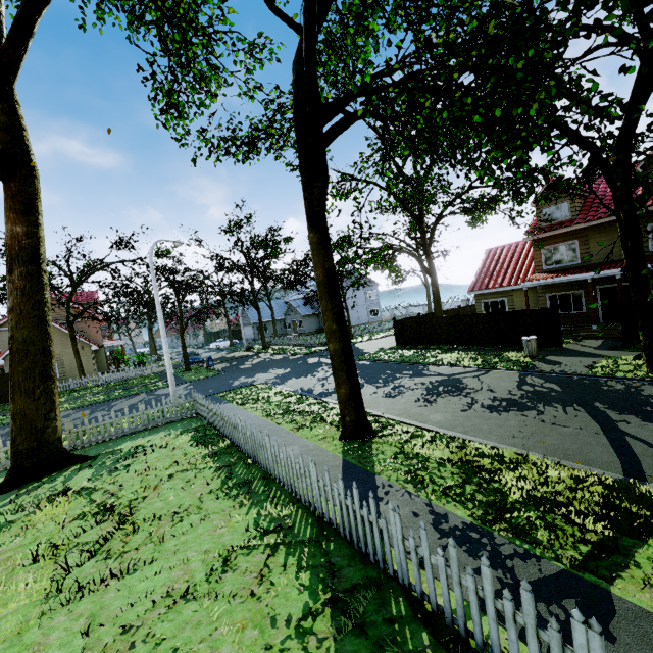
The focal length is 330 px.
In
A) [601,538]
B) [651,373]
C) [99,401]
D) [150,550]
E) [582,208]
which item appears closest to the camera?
[601,538]

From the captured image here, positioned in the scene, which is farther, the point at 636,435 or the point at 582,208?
the point at 582,208

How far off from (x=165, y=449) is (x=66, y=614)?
6.12m

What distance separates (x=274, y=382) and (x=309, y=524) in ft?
45.8

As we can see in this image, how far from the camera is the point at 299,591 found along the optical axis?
427 centimetres

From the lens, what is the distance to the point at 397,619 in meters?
3.76

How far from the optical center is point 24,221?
9.88 metres

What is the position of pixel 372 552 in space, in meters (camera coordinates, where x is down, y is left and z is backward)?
(3.21, -0.66, -4.64)

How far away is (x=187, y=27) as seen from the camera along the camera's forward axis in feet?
33.1

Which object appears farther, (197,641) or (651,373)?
(651,373)

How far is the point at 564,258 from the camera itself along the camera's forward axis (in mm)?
20109

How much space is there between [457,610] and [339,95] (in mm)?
21485

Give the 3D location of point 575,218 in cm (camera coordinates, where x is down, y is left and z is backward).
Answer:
(-636, -1473, -1928)

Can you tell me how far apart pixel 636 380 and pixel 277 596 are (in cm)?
1291

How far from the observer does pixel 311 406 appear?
513 inches

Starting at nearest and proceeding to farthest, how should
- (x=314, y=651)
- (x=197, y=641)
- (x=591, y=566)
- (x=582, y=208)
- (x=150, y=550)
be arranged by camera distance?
(x=314, y=651)
(x=197, y=641)
(x=591, y=566)
(x=150, y=550)
(x=582, y=208)

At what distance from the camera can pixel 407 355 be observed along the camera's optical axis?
2131 cm

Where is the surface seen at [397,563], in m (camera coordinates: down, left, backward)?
(3.06, -0.91, -4.21)

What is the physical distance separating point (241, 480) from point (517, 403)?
27.9ft

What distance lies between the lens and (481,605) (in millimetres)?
3816

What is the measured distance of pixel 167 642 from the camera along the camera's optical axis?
3.82 meters

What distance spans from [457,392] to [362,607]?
952cm

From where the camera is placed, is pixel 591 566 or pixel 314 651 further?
pixel 591 566
